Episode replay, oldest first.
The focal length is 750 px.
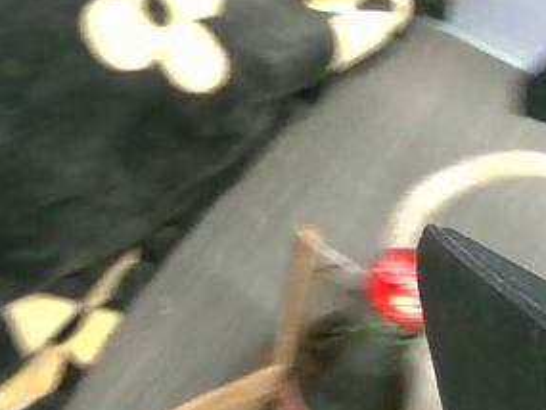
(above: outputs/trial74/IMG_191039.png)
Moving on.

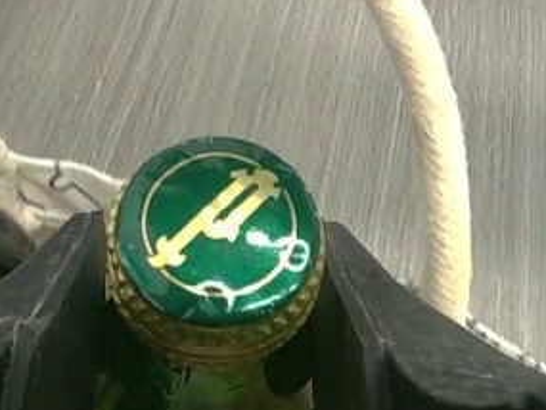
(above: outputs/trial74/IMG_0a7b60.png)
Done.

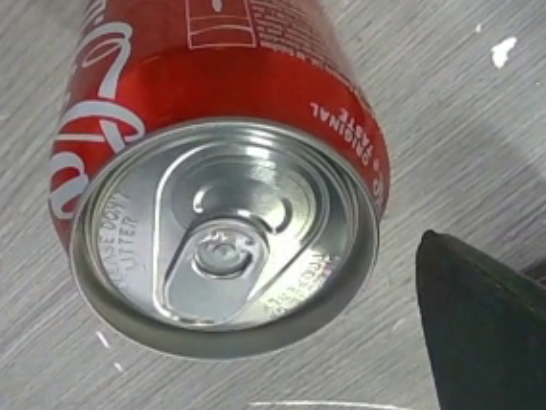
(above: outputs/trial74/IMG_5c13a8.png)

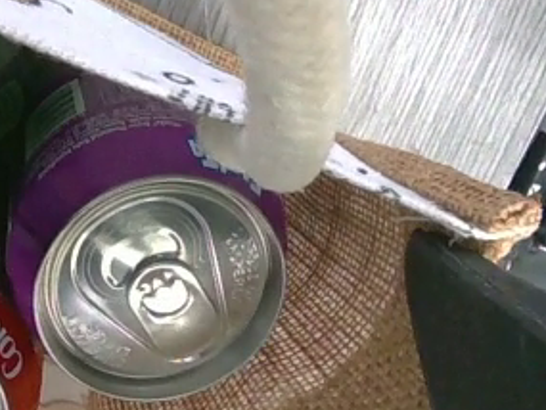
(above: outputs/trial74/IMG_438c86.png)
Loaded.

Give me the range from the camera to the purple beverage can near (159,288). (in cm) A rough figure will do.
It's roughly 14 cm from the lens.
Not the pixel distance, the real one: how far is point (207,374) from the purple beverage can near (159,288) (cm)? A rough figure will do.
I get 2 cm.
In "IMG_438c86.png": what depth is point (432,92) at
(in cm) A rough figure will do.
It's 29 cm away.
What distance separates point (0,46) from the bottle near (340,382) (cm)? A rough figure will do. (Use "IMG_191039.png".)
It's about 25 cm.
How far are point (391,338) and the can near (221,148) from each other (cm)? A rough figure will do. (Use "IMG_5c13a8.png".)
Close to 22 cm.
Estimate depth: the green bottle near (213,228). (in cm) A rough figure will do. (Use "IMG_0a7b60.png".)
10 cm.
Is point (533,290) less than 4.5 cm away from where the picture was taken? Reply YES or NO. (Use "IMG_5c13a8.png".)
NO
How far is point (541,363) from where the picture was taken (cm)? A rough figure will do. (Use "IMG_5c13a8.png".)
10 cm or so.
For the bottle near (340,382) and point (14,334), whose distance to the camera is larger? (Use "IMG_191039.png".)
My answer is point (14,334).
